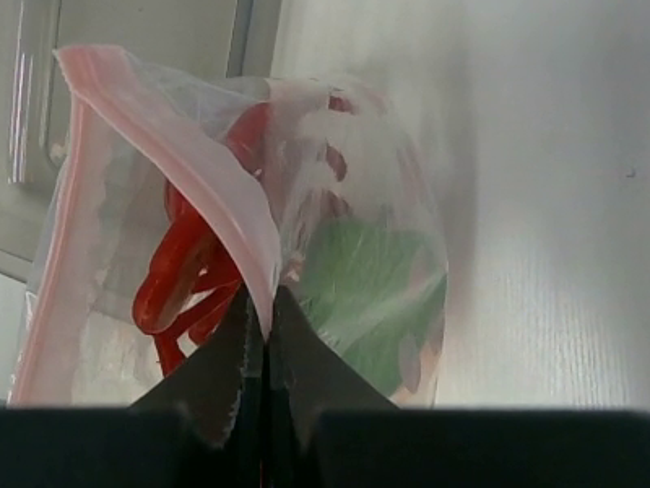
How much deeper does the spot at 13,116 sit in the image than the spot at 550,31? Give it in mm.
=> 162 mm
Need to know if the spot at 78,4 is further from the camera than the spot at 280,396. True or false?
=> true
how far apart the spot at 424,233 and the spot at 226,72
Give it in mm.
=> 193 mm
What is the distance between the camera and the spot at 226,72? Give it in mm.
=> 465 mm
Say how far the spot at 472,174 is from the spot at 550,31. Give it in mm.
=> 96 mm
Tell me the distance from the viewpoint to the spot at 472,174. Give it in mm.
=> 411 mm
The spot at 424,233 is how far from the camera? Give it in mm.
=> 395 mm
